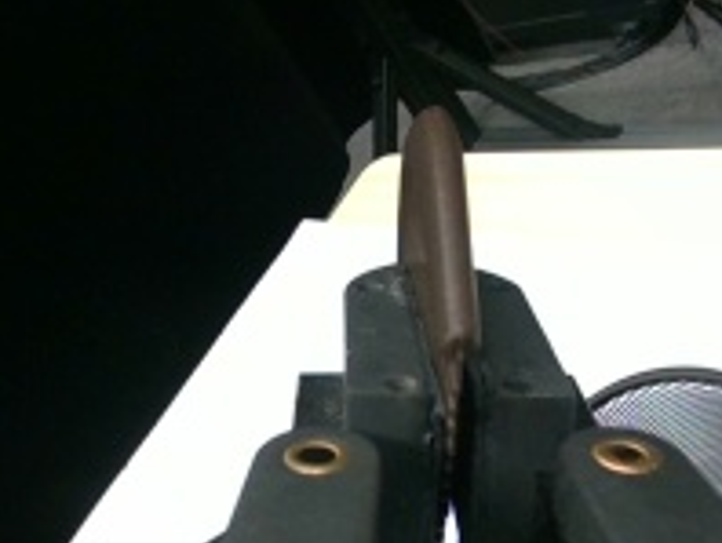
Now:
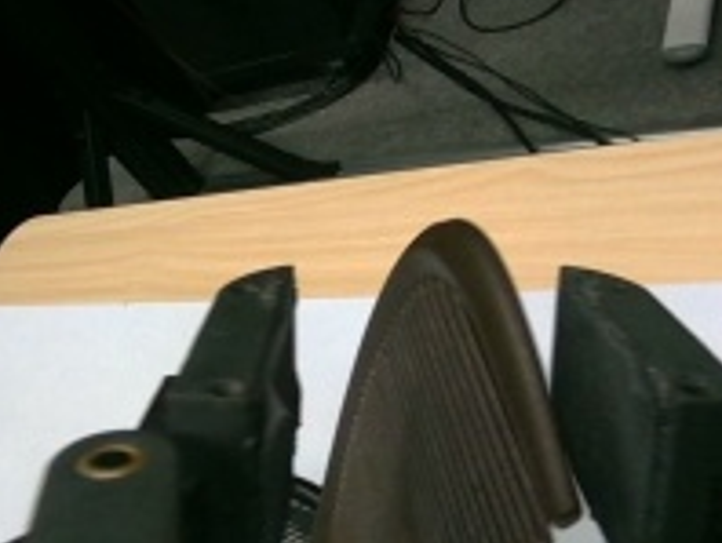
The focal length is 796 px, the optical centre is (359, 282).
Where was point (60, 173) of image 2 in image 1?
[353, 112]
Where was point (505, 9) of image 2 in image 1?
out of view
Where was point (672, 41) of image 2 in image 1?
out of view
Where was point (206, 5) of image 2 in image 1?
out of view
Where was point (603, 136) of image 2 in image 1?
out of view
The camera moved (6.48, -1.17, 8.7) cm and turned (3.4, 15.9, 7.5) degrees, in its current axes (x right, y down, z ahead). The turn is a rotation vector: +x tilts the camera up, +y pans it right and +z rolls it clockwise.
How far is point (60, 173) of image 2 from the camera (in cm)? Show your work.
Same point in image 1: (353, 112)
Lens distortion: small
Corrected for the turn = (353, 112) rotated by (-3.4, -15.9, -7.5) degrees = (107, 172)
Disparity in x = 107 - 60 = 47 px
Pixels from centre = 107 - 359 = -252 px
Depth = (focal length * move right - pixels from centre * move ahead) / disparity = (796 * 6.48 - (-252) * 8.7) / 47 = (5158.08 - (-2192.4)) / 47 = 7350.48 / 47 = 156.4 cm
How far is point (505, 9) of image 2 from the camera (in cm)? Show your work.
Same point in image 1: out of view, so can't triangulate
Depth by eye ≈ 158.4 cm
